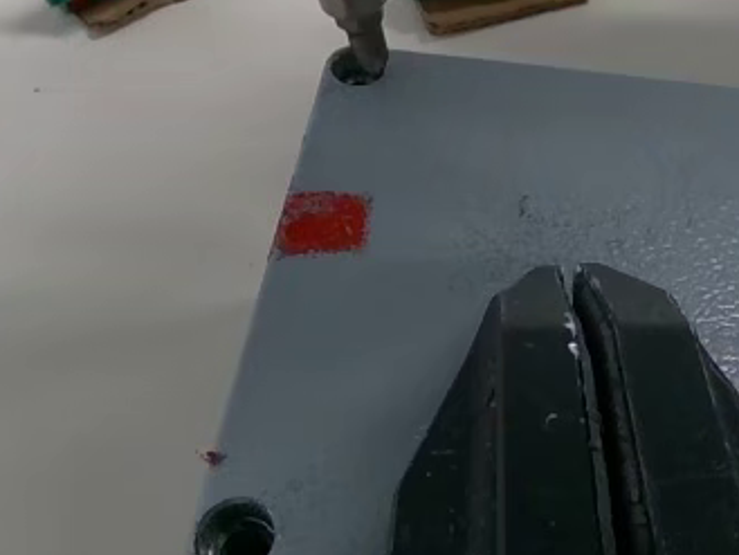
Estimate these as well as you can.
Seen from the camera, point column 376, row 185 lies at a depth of 0.116 metres.
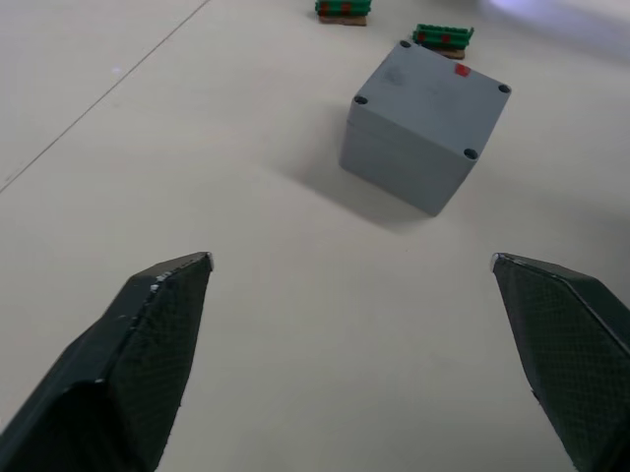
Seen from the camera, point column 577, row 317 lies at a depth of 0.068 metres.
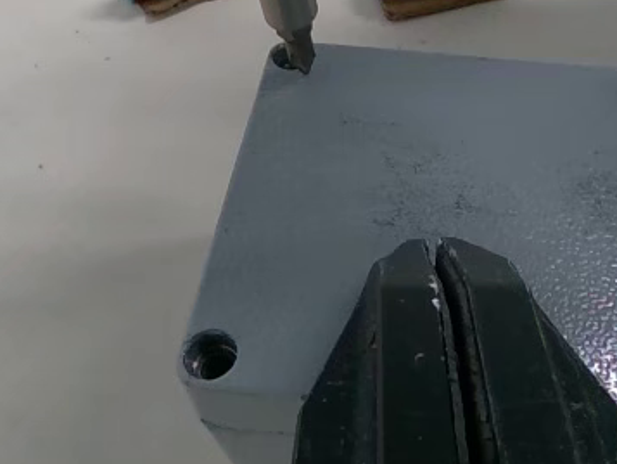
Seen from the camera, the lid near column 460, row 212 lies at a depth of 0.108 metres.
